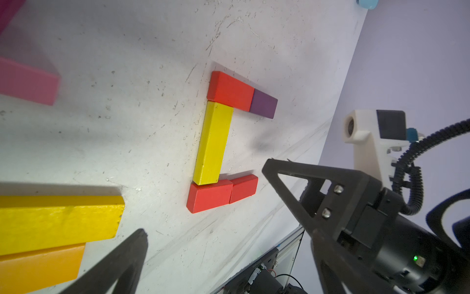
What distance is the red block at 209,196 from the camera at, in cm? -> 20.5 centimeters.
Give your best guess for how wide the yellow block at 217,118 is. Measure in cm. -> 3.1 centimeters.
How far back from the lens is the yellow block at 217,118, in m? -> 0.182 meters.
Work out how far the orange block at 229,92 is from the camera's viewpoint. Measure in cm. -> 18.3 centimeters.
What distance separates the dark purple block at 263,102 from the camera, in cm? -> 23.0 centimeters.
